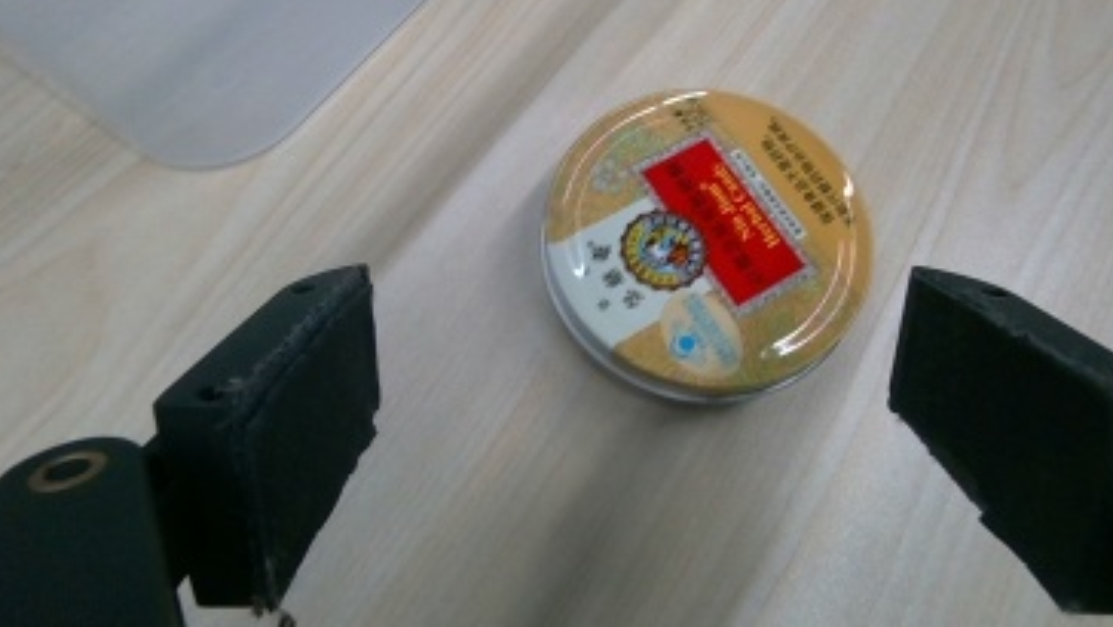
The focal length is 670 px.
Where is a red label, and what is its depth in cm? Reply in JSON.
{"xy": [698, 185], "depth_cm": 14.5}
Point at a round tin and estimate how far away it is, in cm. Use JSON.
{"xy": [704, 233], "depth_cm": 14.0}
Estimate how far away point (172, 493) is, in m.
0.064
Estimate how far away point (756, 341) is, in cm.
13.2
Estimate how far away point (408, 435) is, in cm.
14.6
